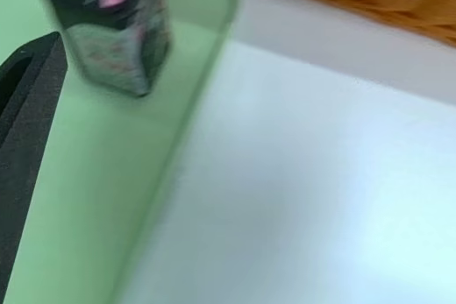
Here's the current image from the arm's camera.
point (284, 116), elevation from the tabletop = 0 mm.
